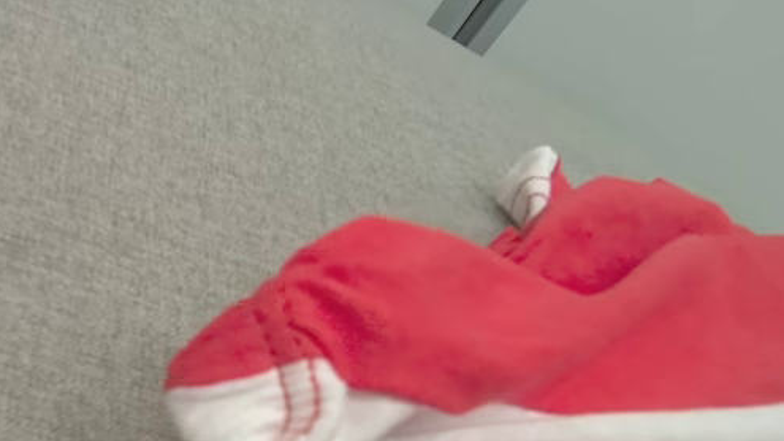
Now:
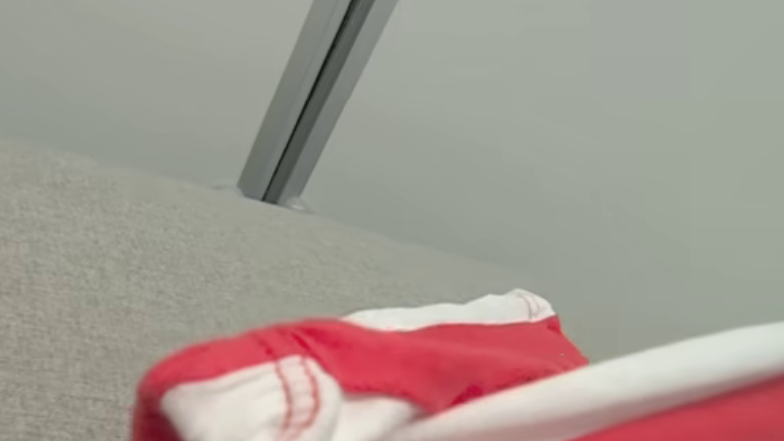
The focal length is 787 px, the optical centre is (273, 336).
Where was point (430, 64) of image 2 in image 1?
out of view
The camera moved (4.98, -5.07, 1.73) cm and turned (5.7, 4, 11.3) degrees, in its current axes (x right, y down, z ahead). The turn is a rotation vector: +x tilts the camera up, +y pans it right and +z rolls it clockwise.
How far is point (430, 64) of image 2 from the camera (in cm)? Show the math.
In image 1: out of view, so can't triangulate
Depth ~ 64.3 cm
